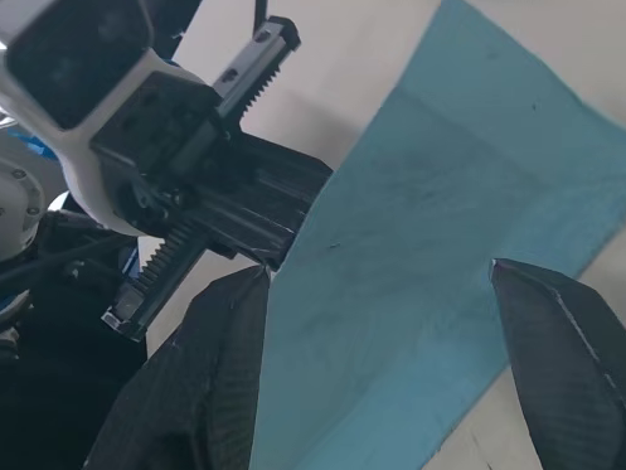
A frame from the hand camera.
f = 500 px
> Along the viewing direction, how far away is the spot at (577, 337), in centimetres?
6.5 cm.
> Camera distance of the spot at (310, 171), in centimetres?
14.5 cm.
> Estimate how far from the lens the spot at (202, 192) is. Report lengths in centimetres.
14.8 cm.
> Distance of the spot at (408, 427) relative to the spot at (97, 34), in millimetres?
134 mm.
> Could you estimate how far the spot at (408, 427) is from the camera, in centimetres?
14.0 cm.
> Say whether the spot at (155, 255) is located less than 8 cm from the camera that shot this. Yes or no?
No.
